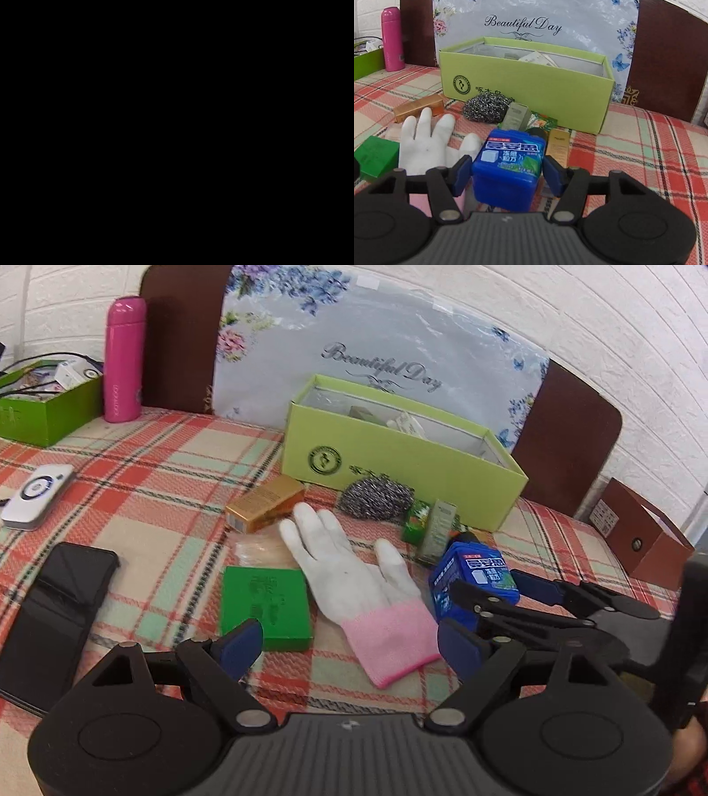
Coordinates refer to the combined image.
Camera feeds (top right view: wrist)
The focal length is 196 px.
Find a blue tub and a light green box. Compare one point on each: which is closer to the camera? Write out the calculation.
Blue tub: at (508, 165), depth ≈ 12.0 cm
Light green box: at (527, 89), depth ≈ 27.4 cm
Comparison: 12.0 < 27.4
Answer: blue tub
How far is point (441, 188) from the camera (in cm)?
7.5
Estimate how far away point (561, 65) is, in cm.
38.4
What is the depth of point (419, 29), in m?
0.486
